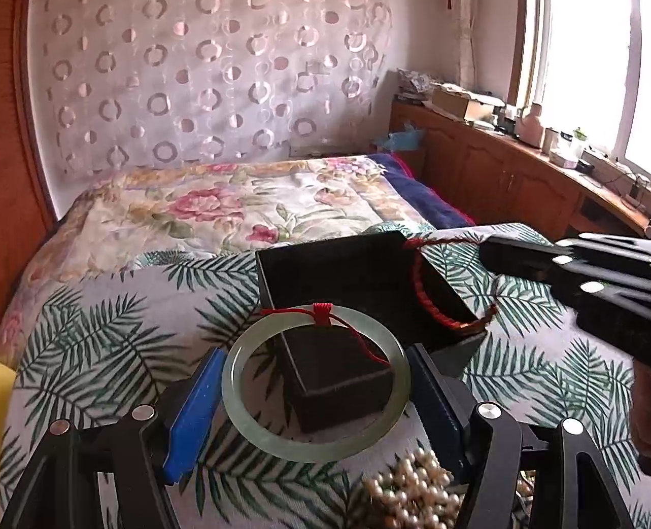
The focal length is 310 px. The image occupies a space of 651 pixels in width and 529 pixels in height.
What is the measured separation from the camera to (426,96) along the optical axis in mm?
1781

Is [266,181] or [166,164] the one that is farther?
[166,164]

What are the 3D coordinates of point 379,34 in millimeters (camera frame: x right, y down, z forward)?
(382, -1575, 1689)

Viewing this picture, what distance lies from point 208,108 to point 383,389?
197.8cm

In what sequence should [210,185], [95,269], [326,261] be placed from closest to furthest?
[326,261] < [95,269] < [210,185]

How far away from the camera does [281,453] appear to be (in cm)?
8.8

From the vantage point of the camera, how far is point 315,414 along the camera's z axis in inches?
6.30

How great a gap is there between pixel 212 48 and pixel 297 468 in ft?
6.646

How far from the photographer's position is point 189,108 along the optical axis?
5.330 feet

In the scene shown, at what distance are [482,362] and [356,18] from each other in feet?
7.124

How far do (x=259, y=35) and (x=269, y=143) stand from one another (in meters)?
0.745

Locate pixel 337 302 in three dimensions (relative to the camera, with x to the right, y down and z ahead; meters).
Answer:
(0.011, 0.033, 0.271)

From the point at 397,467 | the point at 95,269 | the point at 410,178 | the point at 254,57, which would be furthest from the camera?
the point at 254,57

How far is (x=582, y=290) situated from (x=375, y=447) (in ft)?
0.501

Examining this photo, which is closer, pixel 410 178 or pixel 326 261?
pixel 326 261

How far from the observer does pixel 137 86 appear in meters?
1.404

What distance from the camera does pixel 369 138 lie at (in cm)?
212.4

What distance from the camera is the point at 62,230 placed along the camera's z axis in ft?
2.556

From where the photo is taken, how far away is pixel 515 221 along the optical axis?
132.1cm

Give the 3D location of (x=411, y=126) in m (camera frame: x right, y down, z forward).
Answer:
(0.586, -0.931, 1.910)

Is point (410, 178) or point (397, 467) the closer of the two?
point (397, 467)

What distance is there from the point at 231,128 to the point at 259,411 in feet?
6.463

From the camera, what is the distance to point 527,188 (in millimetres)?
1214
